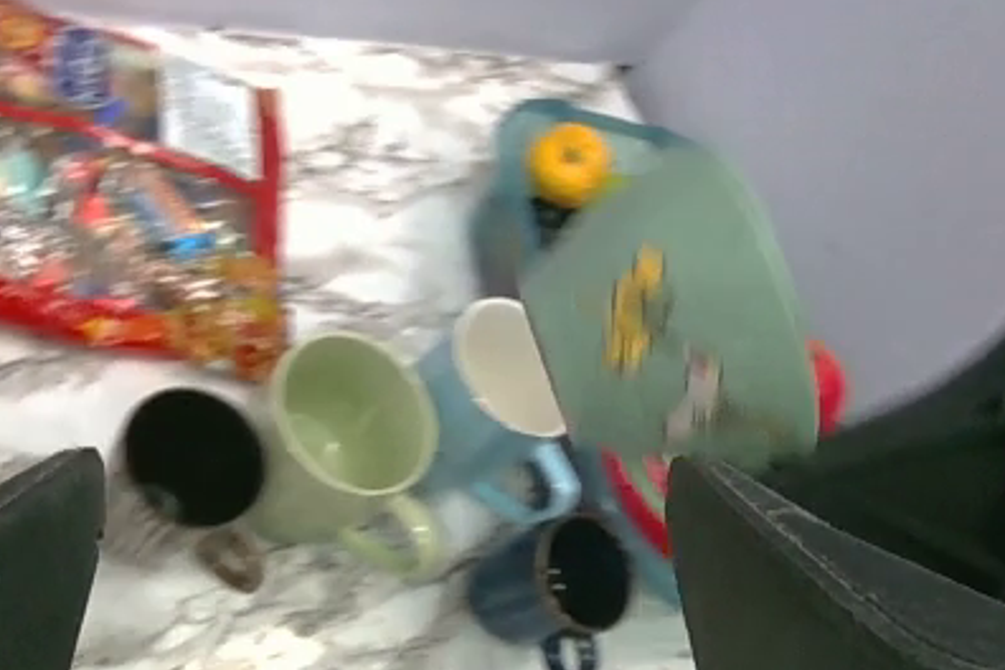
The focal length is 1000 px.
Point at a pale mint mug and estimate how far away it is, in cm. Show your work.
Location: (348, 430)
Opposite edges: (346, 548), (368, 338)
Apparent size = √((368 - 346)² + (548 - 338)²) = 211 px
Physical size ≈ 11.1 cm
Distance from the camera = focal length · physical size / apparent size = 1000 · 11.1 / 211 = 52.6 cm
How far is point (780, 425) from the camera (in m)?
0.270
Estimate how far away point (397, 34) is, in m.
0.782
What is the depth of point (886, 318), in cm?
82.4
